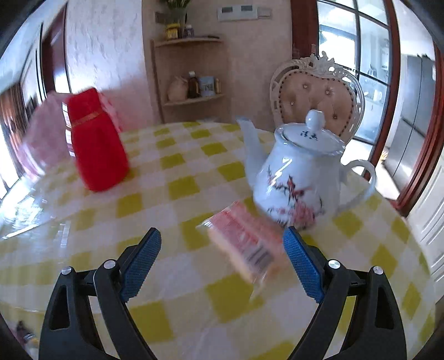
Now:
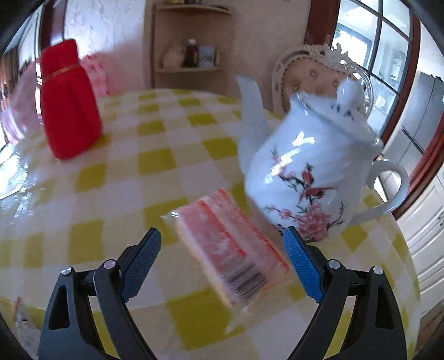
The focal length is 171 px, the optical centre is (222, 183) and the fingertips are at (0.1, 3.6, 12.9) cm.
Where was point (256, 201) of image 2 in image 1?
[262, 206]
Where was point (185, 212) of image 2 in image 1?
[214, 219]
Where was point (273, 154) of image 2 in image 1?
[268, 173]
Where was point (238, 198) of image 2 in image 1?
[249, 206]
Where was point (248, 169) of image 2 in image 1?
[254, 185]
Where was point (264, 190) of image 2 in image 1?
[266, 198]
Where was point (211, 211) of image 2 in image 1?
[232, 216]
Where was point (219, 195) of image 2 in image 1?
[236, 205]
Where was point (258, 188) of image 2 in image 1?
[262, 197]
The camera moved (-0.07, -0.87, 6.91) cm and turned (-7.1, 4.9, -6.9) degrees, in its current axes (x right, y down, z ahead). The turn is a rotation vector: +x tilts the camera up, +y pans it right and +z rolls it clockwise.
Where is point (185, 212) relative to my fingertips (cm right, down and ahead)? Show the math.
In image 1: (214, 219)
Lens distortion: small
With the camera's turn undone = (214, 219) rotated by (7.1, -4.9, 6.9) degrees = (197, 195)
Disparity in y = 195 - 212 = -17 px
Pixels from centre = 195 - 183 = 12 px
Depth = (focal length · move down - pixels from centre · move ahead) / disparity = (171 · (-0.87) - 12 · 6.91) / (-17) = (-148.77 - 82.92) / (-17) = -231.69 / (-17) = 13.6 cm
Right of the camera ≈ -3.1 cm
Down from the camera ≈ 2.4 cm
From the fingertips = (right, down, depth) - fingertips = (-3.1, 2.4, 13.6) - (0.1, 3.6, 12.9) = (-3.2, -1.2, 0.7) cm
Between the fingers? maybe
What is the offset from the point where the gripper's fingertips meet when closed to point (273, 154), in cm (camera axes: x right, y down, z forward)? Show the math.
In image 1: (268, 173)
Lens distortion: small
With the camera's turn undone = (268, 173) rotated by (7.1, -4.9, 6.9) degrees = (255, 157)
Disparity in x = 255 - 273 = -18 px
Pixels from centre = 255 - 222 = 33 px
Depth = (focal length · move right - pixels from centre · move ahead) / disparity = (171 · (-0.07) - 33 · 6.91) / (-18) = (-11.97 - 228.03) / (-18) = -240 / (-18) = 13.3 cm
Right of the camera ≈ 4.1 cm
Down from the camera ≈ -2.4 cm
From the fingertips = (right, down, depth) - fingertips = (4.1, -2.4, 13.3) - (0.1, 3.6, 12.9) = (4.0, -6.0, 0.4) cm
Between the fingers? no
